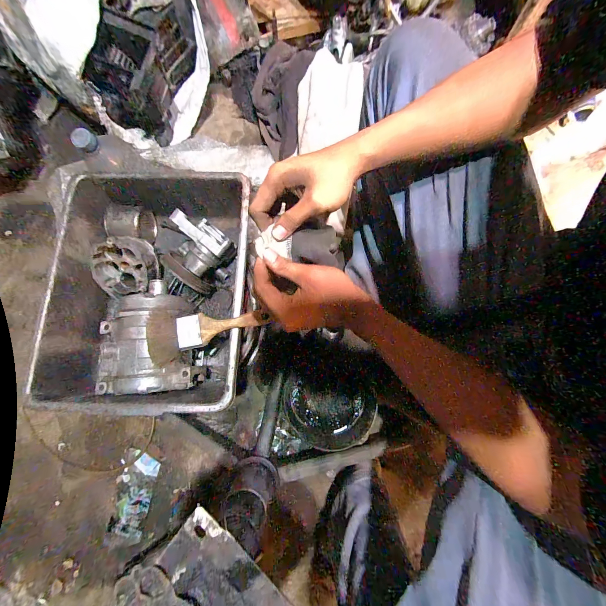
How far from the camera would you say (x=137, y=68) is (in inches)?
26.11

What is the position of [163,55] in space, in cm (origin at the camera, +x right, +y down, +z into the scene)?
(-34.7, -61.7, 69.0)

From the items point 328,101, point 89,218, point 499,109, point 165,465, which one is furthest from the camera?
point 328,101

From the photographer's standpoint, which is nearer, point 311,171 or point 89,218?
point 311,171

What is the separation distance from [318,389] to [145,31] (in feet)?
3.041

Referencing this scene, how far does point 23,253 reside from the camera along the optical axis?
29.17 inches

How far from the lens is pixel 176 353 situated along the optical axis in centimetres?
41.3

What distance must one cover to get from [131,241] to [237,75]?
0.675 metres

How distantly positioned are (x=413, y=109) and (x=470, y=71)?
0.065m

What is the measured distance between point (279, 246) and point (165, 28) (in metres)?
0.754

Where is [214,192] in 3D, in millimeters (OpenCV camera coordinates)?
(-174, -219, 546)

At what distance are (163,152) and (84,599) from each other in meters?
0.997

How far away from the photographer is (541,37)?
0.247 meters

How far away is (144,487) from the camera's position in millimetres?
595

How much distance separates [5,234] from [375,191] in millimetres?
943

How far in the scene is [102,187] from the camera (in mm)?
473

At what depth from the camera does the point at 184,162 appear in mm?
717

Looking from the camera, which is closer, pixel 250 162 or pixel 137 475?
pixel 137 475

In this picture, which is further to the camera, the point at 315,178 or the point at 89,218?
the point at 89,218

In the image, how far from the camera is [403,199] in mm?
400

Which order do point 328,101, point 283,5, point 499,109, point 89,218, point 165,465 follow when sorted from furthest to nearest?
point 283,5
point 328,101
point 165,465
point 89,218
point 499,109

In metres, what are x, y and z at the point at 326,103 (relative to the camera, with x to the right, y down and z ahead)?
(0.061, -0.516, 0.717)

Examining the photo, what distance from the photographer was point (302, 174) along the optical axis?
0.934ft
